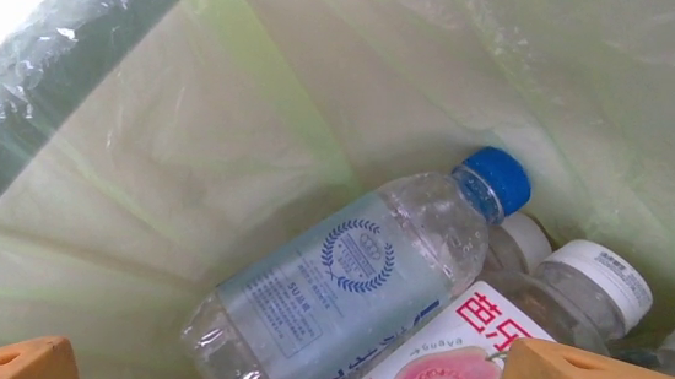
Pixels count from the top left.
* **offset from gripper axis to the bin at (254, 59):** 1.2 cm to the left; 3.8 cm up.
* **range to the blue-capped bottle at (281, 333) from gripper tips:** 9.4 cm.
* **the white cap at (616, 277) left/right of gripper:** Right.
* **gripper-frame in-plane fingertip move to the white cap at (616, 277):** 12.7 cm to the right; 4.3 cm down.
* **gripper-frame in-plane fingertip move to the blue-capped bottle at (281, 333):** 0.3 cm to the left; 6.1 cm down.
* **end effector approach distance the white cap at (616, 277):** 8.3 cm.
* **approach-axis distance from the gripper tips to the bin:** 9.3 cm.
